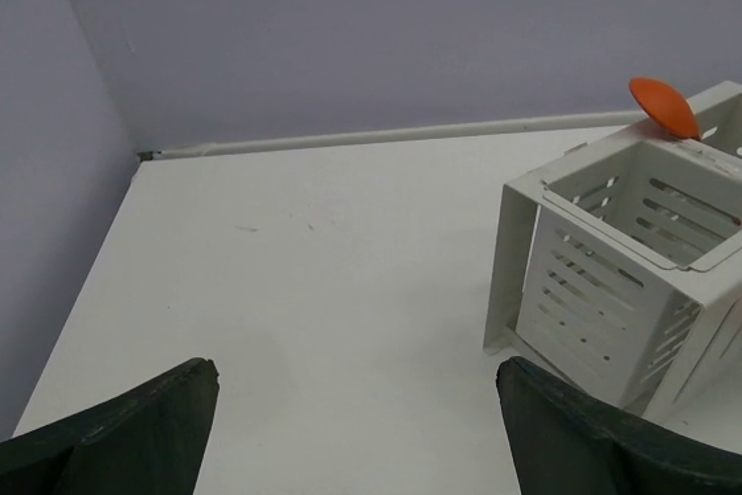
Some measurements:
From the camera's point of view, which way should the gripper move to reach the slotted white plastic caddy, right or left? right
Which side of the slotted white plastic caddy is its far side from the gripper, right or left, as the camera sees it? right
